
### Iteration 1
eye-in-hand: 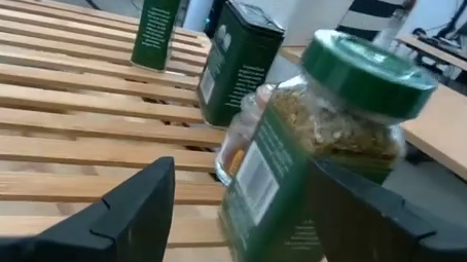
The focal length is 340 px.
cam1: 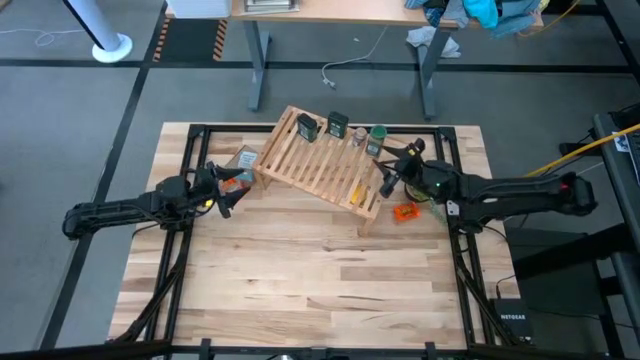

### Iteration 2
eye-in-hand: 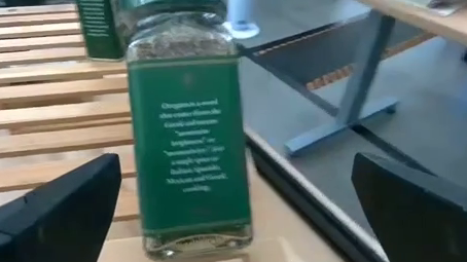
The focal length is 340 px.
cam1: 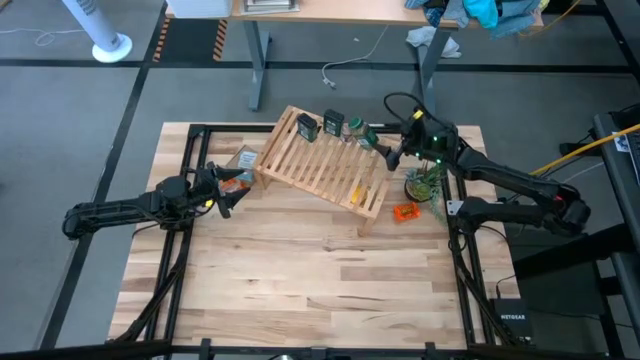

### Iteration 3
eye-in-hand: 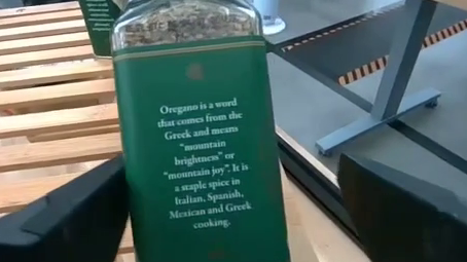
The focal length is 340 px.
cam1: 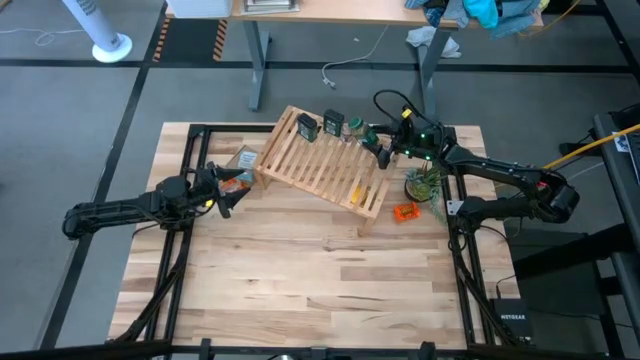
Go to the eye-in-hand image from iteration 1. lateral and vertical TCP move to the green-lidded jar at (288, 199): Right by 0.022 meters / down by 0.020 meters
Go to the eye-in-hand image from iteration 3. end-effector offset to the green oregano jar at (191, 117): Left by 0.014 meters / up by 0.025 meters / back by 0.015 meters
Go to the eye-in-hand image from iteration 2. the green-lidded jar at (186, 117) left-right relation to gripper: Left
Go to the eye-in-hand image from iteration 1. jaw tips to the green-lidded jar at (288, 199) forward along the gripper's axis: 0.014 meters
